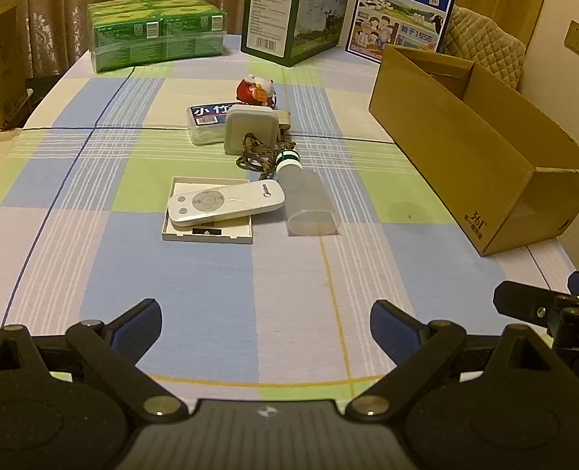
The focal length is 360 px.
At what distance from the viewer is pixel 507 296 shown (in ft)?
0.552

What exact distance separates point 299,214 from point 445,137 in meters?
0.228

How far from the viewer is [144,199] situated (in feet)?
1.185

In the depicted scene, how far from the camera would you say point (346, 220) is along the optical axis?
0.392m

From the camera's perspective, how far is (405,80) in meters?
0.473

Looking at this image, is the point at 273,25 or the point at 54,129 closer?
the point at 54,129

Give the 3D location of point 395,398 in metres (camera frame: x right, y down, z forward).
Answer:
(0.022, 0.033, 0.065)

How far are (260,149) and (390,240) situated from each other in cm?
19.1

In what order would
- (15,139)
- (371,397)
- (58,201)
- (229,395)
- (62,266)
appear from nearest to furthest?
(371,397)
(229,395)
(62,266)
(58,201)
(15,139)

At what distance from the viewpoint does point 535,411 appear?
2.02 inches

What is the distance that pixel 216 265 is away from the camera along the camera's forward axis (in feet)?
1.048

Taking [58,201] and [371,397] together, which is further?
[58,201]

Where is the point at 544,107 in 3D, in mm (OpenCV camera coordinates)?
(816, -386, 858)

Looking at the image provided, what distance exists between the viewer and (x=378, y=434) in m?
0.054

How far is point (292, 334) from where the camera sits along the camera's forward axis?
0.285 meters

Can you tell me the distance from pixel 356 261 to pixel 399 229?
8.0cm

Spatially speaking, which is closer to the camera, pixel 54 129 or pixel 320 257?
pixel 320 257

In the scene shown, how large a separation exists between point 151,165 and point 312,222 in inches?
8.19

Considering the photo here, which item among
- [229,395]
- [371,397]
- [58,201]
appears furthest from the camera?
[58,201]

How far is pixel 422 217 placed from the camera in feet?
1.371

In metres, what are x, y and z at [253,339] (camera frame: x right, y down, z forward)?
(-0.028, 0.084, 0.276)

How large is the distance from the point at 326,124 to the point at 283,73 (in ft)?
0.652

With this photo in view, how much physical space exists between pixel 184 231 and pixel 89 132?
0.247 metres
